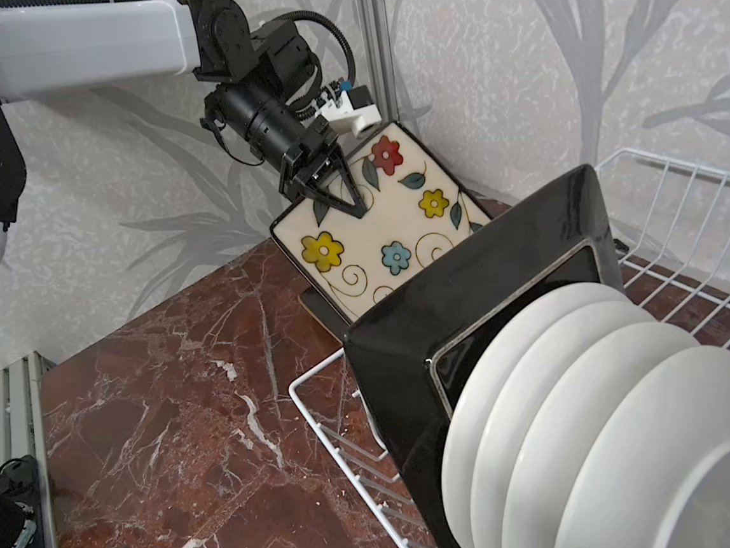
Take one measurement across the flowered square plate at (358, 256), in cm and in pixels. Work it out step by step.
Actual size ≈ 21.2 cm
Edge pixels: (313, 283), (442, 167)
Size in pixels = √((442 − 313)² + (283 − 167)²) = 173 px
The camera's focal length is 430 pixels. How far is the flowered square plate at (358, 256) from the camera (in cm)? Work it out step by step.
Distance = focal length × actual size / size in pixels = 430 × 21.2 / 173 = 52.7 cm
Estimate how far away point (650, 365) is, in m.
0.23
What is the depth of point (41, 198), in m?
0.61
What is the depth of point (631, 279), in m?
0.49
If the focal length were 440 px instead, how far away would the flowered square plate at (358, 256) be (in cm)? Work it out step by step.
Distance = focal length × actual size / size in pixels = 440 × 21.2 / 173 = 53.9 cm
